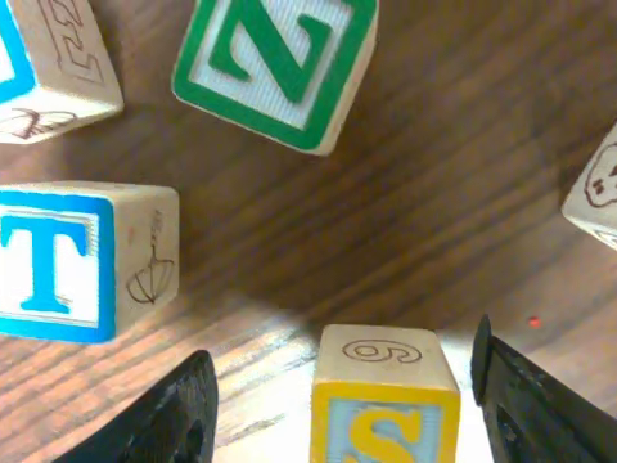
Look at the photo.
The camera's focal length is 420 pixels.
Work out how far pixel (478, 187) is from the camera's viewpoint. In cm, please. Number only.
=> 10.1
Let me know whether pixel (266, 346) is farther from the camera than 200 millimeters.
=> No.
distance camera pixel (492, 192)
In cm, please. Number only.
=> 10.1
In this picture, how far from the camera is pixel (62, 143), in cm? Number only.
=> 11.2
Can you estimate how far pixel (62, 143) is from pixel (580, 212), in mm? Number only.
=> 129
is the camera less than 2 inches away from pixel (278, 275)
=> No.
